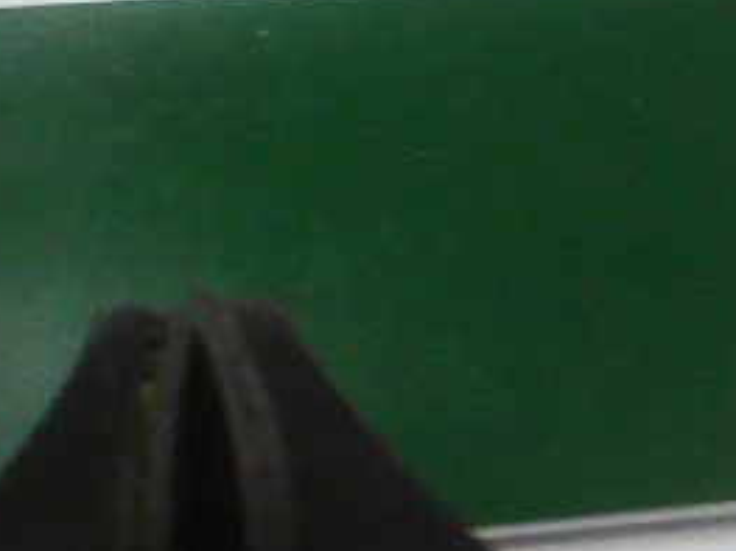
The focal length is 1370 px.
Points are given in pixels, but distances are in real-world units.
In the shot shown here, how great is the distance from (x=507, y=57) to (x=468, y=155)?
1.28 inches

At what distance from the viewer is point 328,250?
0.361m

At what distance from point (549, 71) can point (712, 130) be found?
47 mm

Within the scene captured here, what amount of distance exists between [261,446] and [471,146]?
290mm

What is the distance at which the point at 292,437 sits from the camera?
0.094 m

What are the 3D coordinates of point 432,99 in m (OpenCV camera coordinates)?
(0.018, -0.048, 0.379)

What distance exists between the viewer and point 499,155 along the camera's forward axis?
1.241 feet

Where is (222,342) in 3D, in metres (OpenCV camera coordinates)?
(-0.011, 0.005, 0.109)

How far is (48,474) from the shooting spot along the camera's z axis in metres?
0.088

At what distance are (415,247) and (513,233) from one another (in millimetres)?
27

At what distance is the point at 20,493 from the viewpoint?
3.35 inches

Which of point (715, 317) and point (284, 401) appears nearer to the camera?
point (284, 401)

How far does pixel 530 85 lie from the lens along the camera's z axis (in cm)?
38.6

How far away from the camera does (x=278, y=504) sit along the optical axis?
8.6 cm

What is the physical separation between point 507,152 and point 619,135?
0.106 ft

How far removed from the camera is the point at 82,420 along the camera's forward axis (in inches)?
3.76

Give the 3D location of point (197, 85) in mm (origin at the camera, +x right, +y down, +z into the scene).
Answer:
(-45, -51, 365)

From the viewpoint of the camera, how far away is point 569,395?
1.194ft

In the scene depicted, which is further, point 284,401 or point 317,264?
point 317,264

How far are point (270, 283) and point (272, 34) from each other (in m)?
0.071
